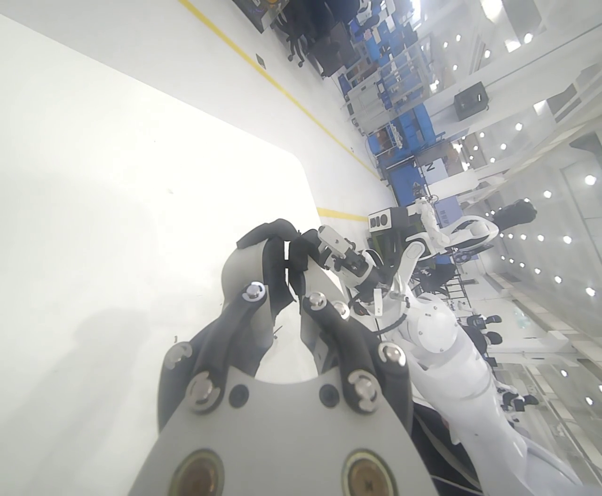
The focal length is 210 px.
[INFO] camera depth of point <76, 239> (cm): 22
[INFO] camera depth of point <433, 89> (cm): 533
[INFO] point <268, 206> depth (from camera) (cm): 50
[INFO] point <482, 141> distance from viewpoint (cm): 603
